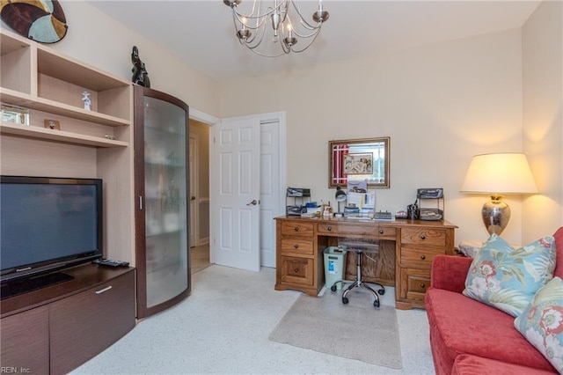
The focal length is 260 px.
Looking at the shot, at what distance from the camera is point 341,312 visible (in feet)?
7.63

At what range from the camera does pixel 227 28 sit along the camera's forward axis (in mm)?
2514

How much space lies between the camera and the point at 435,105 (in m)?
2.78

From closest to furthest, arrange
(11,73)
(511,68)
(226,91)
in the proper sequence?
1. (11,73)
2. (511,68)
3. (226,91)

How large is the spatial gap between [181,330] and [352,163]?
2.40 metres

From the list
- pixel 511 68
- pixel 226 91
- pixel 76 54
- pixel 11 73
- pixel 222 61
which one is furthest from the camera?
pixel 226 91

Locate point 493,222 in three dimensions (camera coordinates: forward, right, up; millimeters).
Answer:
(2330, 1912, -314)

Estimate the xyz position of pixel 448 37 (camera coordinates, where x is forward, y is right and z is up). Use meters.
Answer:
(2.66, 1.72, 1.55)

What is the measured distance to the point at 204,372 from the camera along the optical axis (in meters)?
1.58

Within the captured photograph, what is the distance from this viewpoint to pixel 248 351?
5.80 ft

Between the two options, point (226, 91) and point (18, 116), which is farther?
point (226, 91)

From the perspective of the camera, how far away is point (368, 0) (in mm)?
2109

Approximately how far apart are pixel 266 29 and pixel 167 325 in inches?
109

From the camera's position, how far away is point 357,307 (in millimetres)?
2400

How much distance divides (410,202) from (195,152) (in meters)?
3.73

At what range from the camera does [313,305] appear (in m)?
2.47

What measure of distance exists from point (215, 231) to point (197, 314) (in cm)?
157

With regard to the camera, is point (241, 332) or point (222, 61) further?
point (222, 61)

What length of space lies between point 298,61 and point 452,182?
2210mm

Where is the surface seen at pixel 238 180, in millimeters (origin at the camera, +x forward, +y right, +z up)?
(3551, -588, 91)

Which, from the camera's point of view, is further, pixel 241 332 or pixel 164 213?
pixel 164 213

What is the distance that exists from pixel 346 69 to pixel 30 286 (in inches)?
136

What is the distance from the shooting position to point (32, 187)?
1685 millimetres
